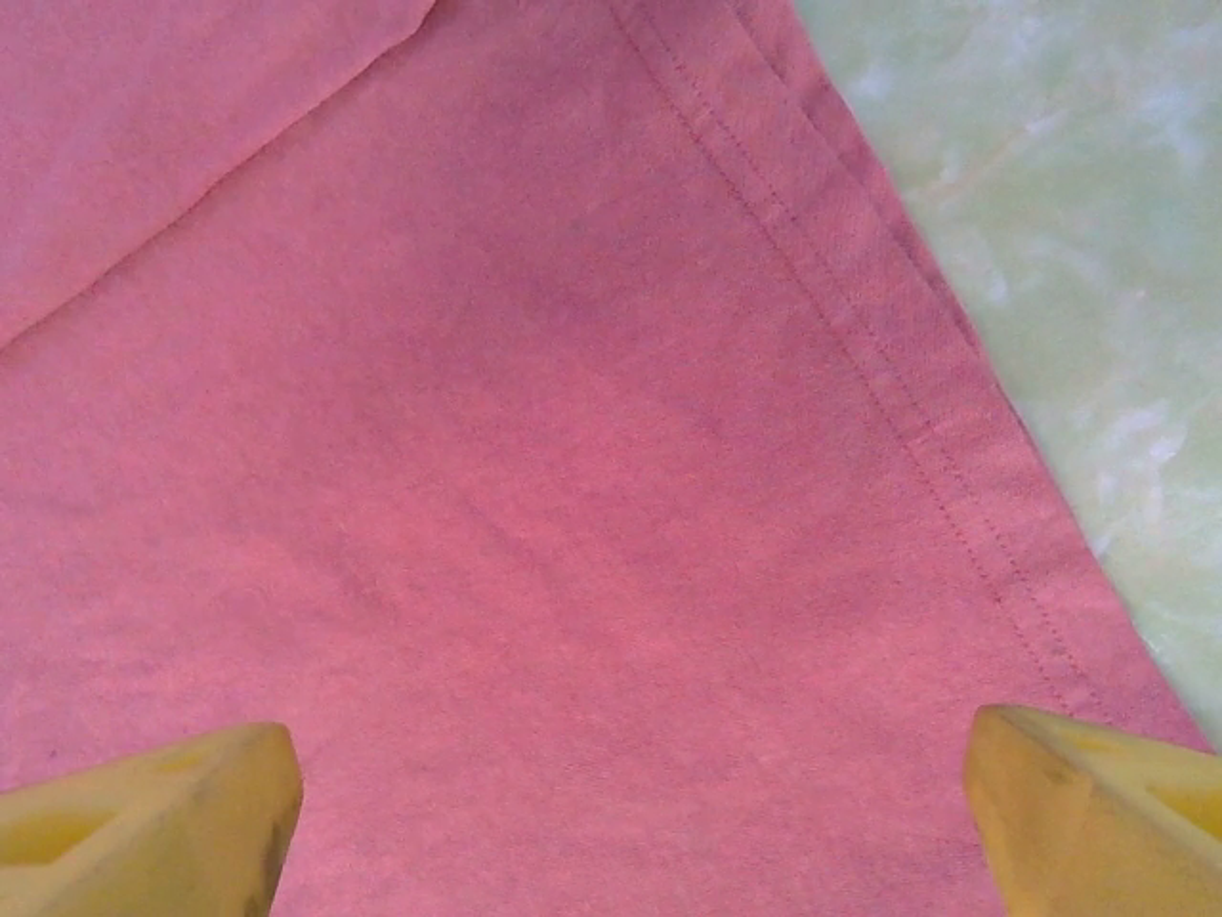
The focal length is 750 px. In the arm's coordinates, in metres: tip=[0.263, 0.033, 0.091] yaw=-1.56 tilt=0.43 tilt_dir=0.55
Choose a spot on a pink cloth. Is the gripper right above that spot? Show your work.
Pink cloth: at (548, 444)
Spot straight below the gripper: (709, 595)
Gap right in the picture ≈ -0.037 m
Gap up in the picture ≈ 0.035 m
Picture right, in the arm's axes = (cos(yaw), sin(yaw)) = (cos(-1.56), sin(-1.56)) = (0.011, -1.000)
Picture up, in the arm's axes = (-sin(yaw), cos(yaw)) = (1.000, 0.011)
Move = gap right × picture right + gap up × picture up = -0.037 × (0.011, -1.000) + 0.035 × (1.000, 0.011) = (0.035, 0.037) m
Goal = tip + move = (0.263, 0.033) + (0.035, 0.037) = (0.298, 0.070) m
Distance to move = √(0.035² + 0.037²) = 0.051 m
Lined up (within 0.02 m)? 0.051 ≥ 0.02, so no
